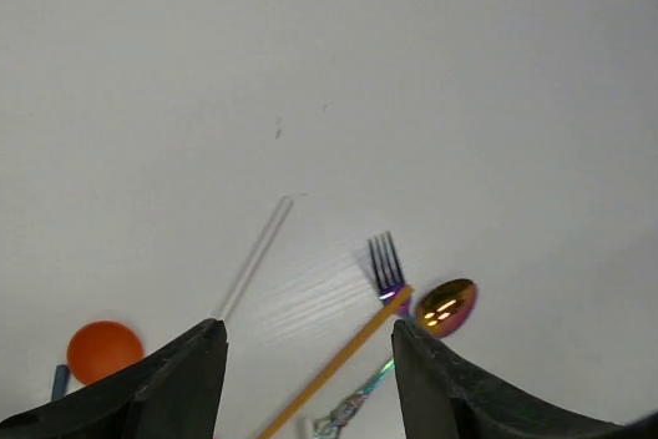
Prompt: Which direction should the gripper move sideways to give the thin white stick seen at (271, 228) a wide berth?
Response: right

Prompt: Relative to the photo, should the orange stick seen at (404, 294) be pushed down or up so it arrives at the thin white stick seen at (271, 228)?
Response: up

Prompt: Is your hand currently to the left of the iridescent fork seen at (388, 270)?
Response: yes

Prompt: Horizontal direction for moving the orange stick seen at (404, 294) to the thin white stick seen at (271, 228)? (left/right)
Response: left

